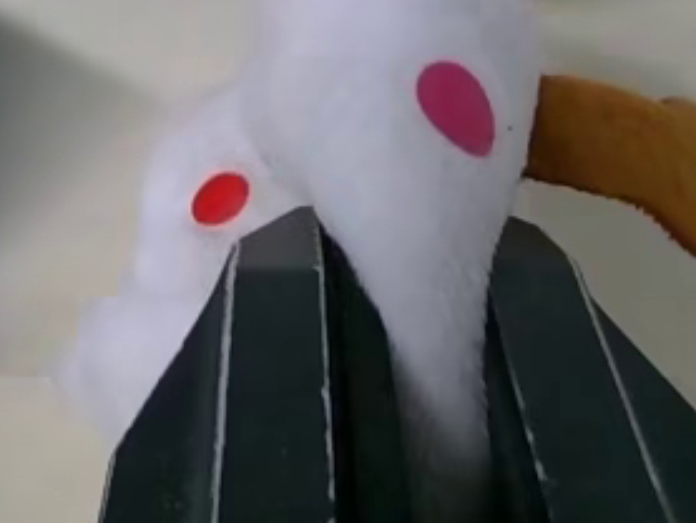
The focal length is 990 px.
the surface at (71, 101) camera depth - 0.221 m
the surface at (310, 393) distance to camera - 0.063 m
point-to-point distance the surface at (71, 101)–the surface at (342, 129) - 0.158 m
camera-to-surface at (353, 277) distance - 0.073 m
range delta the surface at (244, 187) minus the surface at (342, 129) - 0.030 m
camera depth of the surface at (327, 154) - 0.079 m
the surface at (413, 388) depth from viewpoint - 0.068 m
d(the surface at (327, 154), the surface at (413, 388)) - 0.021 m
